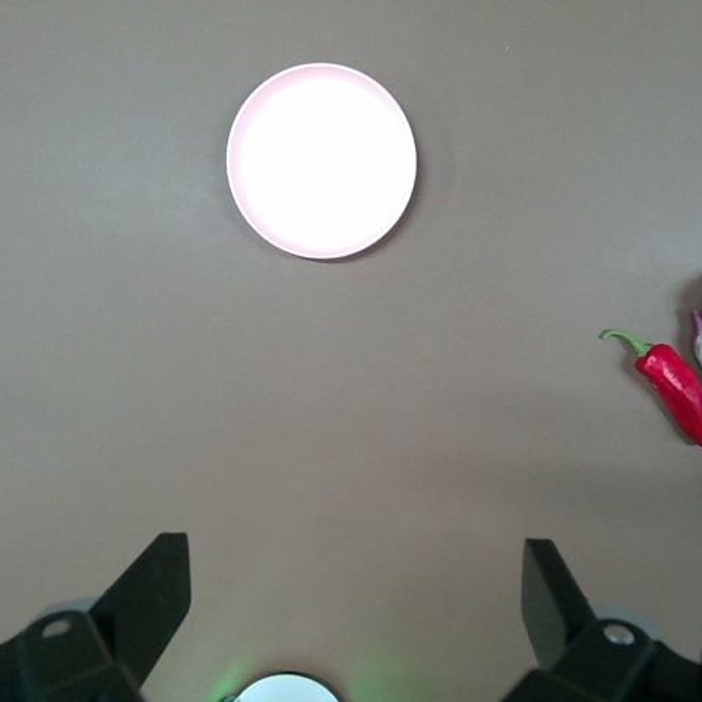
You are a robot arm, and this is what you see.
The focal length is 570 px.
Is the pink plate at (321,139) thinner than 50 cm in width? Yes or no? yes
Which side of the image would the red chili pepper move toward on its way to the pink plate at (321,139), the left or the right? left
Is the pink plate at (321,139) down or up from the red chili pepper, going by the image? up
